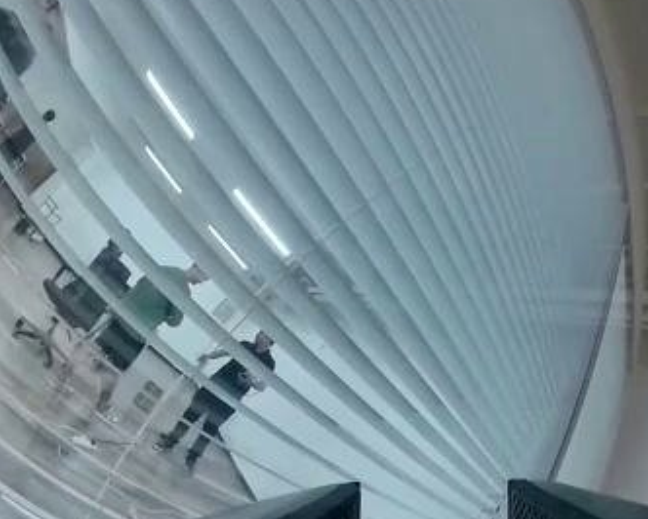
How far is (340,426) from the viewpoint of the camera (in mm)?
184

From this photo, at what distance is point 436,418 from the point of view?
21.8 cm

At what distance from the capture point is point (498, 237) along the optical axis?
0.270 m

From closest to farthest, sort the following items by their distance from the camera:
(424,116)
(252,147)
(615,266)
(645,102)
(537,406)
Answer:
(252,147) < (424,116) < (537,406) < (615,266) < (645,102)

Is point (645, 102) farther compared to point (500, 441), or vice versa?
point (645, 102)

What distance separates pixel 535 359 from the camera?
307mm

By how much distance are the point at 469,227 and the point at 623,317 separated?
46.17 inches

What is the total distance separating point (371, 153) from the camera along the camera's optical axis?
200mm

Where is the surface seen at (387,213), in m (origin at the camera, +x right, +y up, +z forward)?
(0.042, 0.032, 0.205)

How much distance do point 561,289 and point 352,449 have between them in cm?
39.5

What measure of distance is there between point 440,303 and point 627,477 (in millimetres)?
1660

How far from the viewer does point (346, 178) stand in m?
0.190

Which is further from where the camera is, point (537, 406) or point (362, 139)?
point (537, 406)

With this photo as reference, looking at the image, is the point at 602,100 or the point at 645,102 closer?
the point at 602,100

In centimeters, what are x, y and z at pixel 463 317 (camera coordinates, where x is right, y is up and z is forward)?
(12.2, -4.8, 23.9)

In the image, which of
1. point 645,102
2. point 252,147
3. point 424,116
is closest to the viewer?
point 252,147

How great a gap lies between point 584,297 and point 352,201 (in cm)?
52.3

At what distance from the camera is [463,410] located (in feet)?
0.765

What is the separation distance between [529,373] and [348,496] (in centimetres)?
35.5

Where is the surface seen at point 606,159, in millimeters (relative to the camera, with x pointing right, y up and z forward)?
(689, 327, 556)

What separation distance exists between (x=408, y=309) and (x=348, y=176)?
0.101m

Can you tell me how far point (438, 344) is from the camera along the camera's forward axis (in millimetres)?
223

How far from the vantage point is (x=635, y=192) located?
782 millimetres
